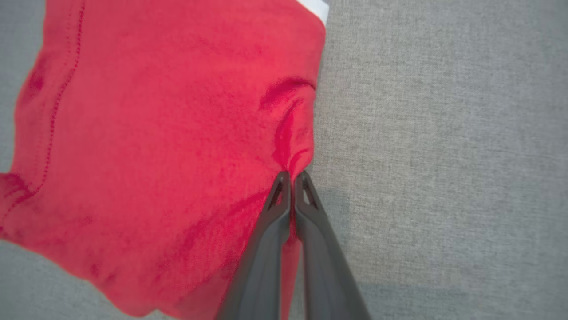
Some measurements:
1. How far is the garment at 155,134 to the spot at pixel 261,138? Use a full sentence.
Taking depth into account, the garment at 155,134 and the spot at pixel 261,138 are 6cm apart.
2. How far is the spot at pixel 494,278 to the spot at pixel 292,74? Use a full sentence.
Taking depth into account, the spot at pixel 494,278 and the spot at pixel 292,74 are 16cm apart.
3. How far is the spot at pixel 512,47 to the spot at pixel 110,62? Use a full sentence.
Taking depth into account, the spot at pixel 512,47 and the spot at pixel 110,62 are 26cm apart.
4. How far is the spot at pixel 199,204 to the spot at pixel 360,183? Use a full sentence.
Taking depth into account, the spot at pixel 199,204 and the spot at pixel 360,183 are 9cm apart.
5. How far off is the garment at 155,134 from whoever took this picture? Use a full sentence.
The garment at 155,134 is at a depth of 13cm.
